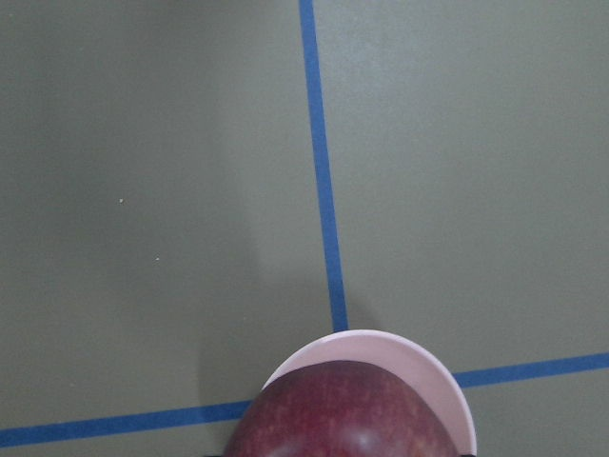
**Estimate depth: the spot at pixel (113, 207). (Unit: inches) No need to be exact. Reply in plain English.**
Measured from the camera, the spot at pixel (113, 207) is 11 inches away.

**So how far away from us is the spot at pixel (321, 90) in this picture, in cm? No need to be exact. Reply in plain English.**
Relative to the camera, the spot at pixel (321, 90) sits at a depth of 31 centimetres.

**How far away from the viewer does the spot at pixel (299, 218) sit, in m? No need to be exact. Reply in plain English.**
The range from the camera to the spot at pixel (299, 218) is 0.29 metres.

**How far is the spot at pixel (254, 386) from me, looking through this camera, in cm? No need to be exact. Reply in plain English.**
The spot at pixel (254, 386) appears at a camera distance of 28 centimetres.

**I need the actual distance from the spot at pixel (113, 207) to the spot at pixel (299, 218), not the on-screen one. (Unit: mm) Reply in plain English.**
From the spot at pixel (113, 207) to the spot at pixel (299, 218) it is 118 millimetres.

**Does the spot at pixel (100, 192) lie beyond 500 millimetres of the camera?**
No.

